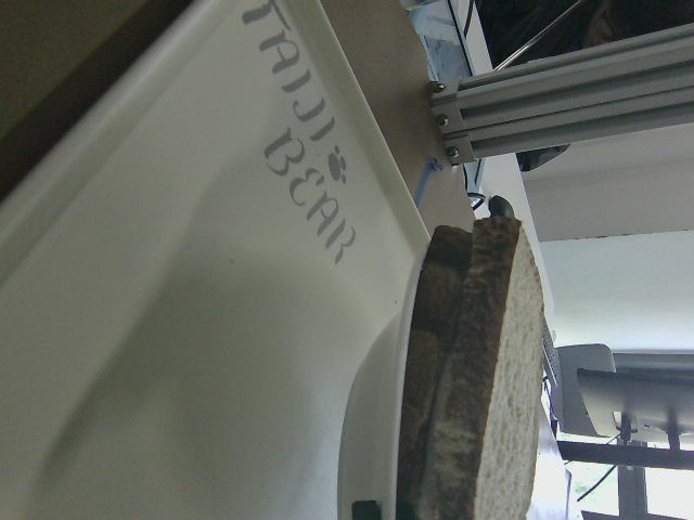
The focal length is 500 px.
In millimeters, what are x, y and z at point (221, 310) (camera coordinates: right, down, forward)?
(-51, 19, 204)

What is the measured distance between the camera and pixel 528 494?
0.17 meters

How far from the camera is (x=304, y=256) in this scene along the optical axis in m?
0.26

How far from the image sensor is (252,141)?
0.23 metres

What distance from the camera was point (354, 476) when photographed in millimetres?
157

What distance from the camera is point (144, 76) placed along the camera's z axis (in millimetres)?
180

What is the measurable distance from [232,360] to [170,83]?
0.364 feet

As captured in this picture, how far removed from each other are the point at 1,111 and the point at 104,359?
3.02 inches

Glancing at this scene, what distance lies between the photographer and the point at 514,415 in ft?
0.51

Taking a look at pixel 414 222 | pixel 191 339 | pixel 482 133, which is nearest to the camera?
pixel 191 339

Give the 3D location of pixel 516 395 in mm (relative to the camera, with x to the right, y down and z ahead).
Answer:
(52, 41, 155)

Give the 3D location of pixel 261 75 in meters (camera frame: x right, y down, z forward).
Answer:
(-0.041, -0.090, 0.242)

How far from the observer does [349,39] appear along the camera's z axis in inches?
12.85

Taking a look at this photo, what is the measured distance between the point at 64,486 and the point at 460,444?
0.11m

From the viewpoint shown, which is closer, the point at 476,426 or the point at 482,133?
the point at 476,426

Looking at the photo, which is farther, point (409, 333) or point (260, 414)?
point (260, 414)

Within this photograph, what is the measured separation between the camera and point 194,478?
0.606ft

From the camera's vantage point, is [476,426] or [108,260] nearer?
[476,426]

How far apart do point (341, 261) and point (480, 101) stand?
22.3 centimetres

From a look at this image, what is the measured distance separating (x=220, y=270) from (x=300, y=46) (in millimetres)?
140

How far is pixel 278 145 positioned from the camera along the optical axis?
0.817 ft

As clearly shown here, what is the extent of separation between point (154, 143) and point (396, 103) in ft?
0.81

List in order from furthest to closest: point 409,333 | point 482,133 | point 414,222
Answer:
1. point 482,133
2. point 414,222
3. point 409,333
